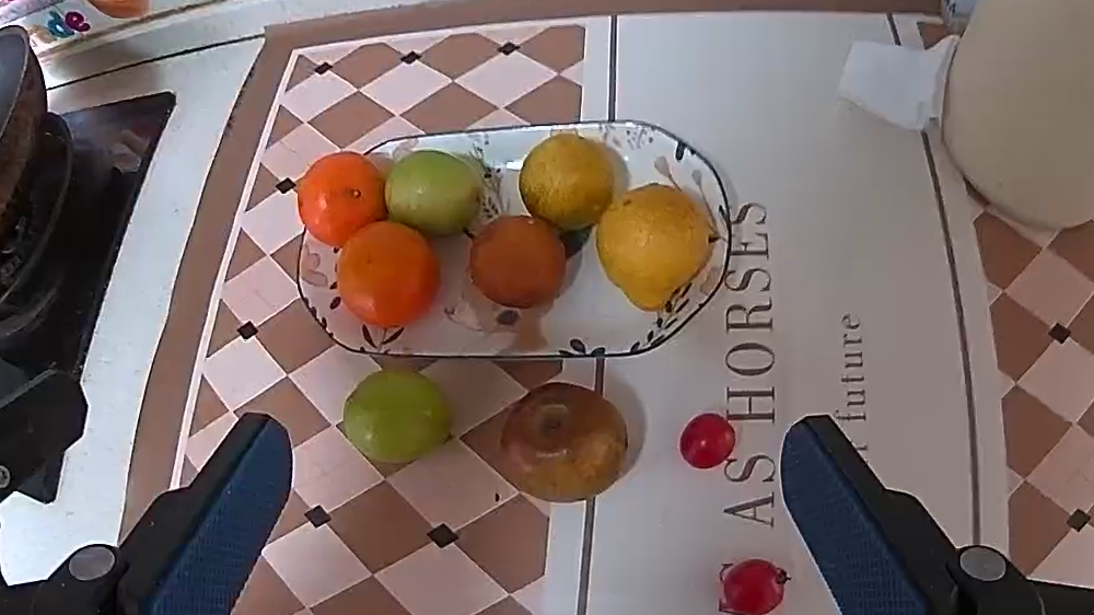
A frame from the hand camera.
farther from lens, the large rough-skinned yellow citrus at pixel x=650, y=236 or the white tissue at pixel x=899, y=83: The white tissue.
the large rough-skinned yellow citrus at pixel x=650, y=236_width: 6.3 centimetres.
